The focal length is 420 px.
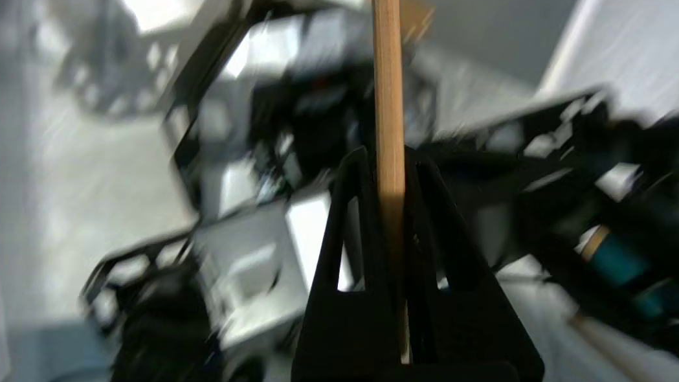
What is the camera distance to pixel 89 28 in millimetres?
830

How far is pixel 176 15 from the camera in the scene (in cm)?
87.0

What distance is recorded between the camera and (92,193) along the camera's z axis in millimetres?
1041

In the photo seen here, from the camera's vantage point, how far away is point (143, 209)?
1.122 m

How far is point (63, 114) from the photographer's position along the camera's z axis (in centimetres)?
91.7

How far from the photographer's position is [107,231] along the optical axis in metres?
1.110

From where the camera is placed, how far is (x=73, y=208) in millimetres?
1042

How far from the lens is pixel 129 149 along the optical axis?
102.1cm
